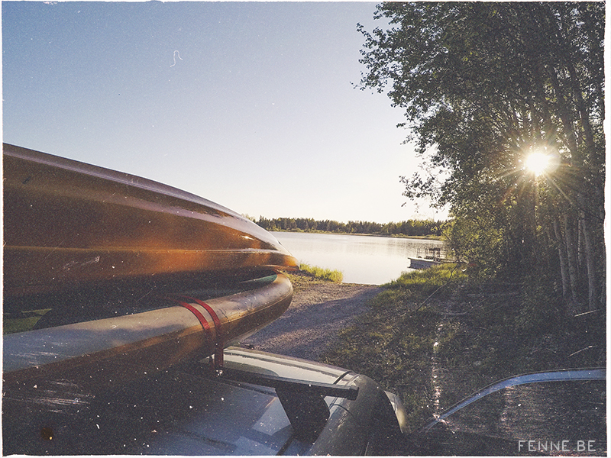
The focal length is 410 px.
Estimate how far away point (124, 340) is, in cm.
162.0
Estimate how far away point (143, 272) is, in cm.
179.2
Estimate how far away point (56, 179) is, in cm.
172.4
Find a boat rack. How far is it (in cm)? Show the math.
Location: (296, 398)
Edges: (215, 371), (353, 400)
Span in pixels = √((353 − 215)² + (400 − 371)²) = 141 px
Physical span ≈ 55.0 cm
Distance from the camera = focal length × physical span ÷ span in pixels = 410 × 55.0 ÷ 141 = 159.9 cm
